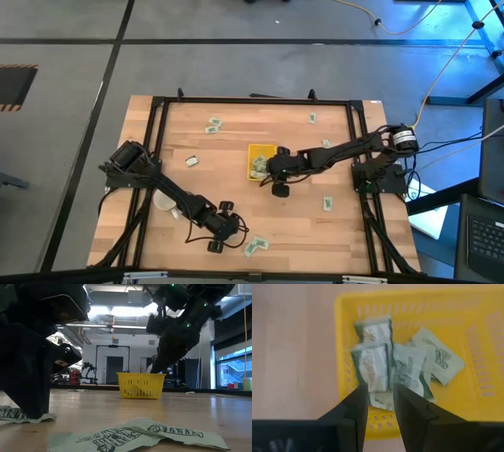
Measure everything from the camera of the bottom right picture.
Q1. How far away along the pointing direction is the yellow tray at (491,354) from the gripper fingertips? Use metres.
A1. 0.043 metres

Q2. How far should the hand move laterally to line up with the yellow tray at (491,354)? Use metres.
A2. Right 0.111 metres

